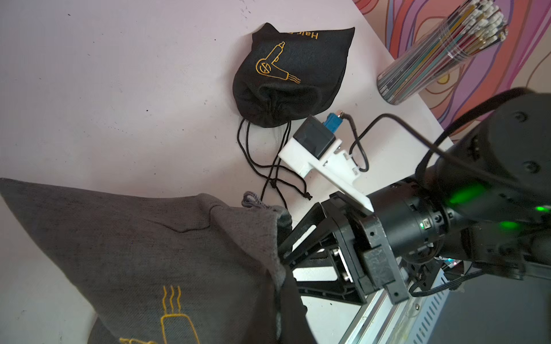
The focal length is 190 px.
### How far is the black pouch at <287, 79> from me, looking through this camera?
around 29.8 centimetres

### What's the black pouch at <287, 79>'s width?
around 17.8 centimetres

